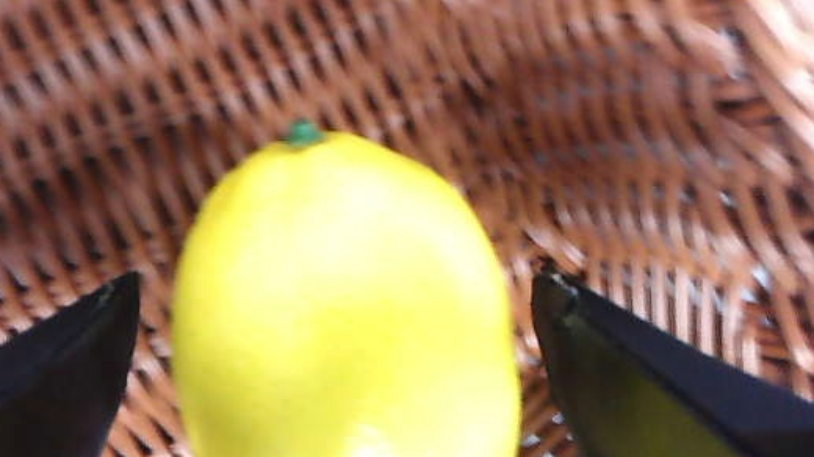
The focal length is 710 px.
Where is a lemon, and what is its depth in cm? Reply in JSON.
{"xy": [345, 351], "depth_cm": 10.3}
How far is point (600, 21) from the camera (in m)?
0.125
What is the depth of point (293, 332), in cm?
10.4
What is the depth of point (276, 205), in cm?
10.9
